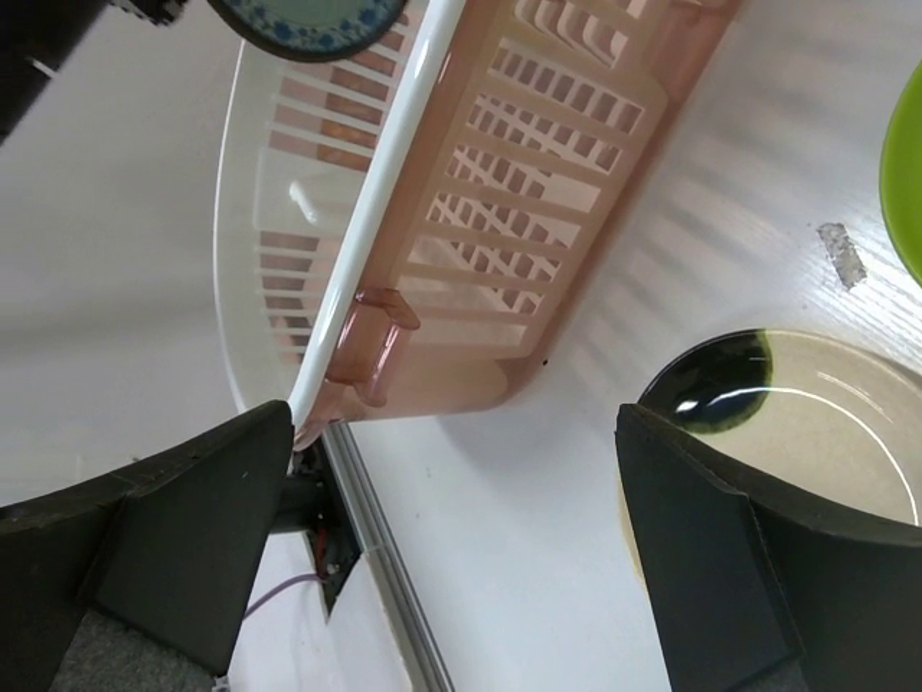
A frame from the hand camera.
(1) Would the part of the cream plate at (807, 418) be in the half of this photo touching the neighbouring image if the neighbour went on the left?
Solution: No
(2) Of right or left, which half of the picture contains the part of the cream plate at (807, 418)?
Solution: Right
